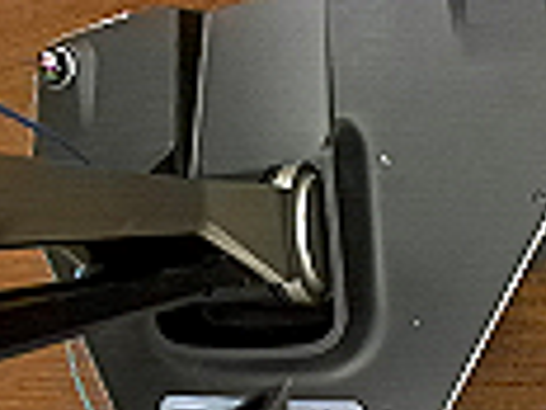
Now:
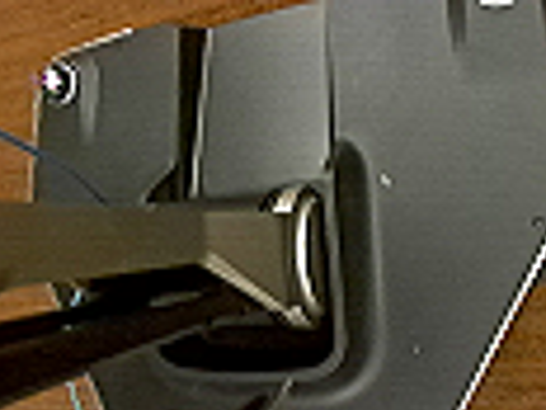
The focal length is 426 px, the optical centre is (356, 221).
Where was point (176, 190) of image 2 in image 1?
[176, 170]
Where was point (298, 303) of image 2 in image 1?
[298, 277]
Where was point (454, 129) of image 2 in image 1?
[453, 106]
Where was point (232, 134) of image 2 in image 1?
[232, 116]
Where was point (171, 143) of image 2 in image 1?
[171, 124]
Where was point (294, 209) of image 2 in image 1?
[293, 184]
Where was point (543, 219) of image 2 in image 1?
[543, 195]
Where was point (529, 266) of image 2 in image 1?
[529, 241]
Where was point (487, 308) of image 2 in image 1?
[487, 284]
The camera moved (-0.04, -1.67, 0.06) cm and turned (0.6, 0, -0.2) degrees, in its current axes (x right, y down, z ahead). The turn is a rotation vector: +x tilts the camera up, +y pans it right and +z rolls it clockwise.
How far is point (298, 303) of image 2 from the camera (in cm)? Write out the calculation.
In image 1: (298, 277)
Lens distortion: small
Without the rotation = (298, 277) rotated by (-0.6, 0, 0.2) degrees = (298, 281)
Shift in y = 281 - 303 = -22 px
Pixels from centre = 281 - 221 = 60 px
Depth = (focal length * move down - pixels from centre * move ahead) / shift = (426 * (-1.67) - 60 * 0.06) / (-22) = (-711.42 - 3.6) / (-22) = -715.02 / (-22) = 32.5 cm
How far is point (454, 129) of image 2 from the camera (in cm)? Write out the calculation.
In image 1: (453, 106)
Lens distortion: small
Without the rotation = (453, 106) rotated by (-0.6, 0, 0.2) degrees = (453, 111)
Shift in y = 111 - 129 = -18 px
Pixels from centre = 111 - 221 = -110 px
Depth = (focal length * move down - pixels from centre * move ahead) / shift = (426 * (-1.67) - (-110) * 0.06) / (-18) = (-711.42 - (-6.6)) / (-18) = -704.82 / (-18) = 39.2 cm
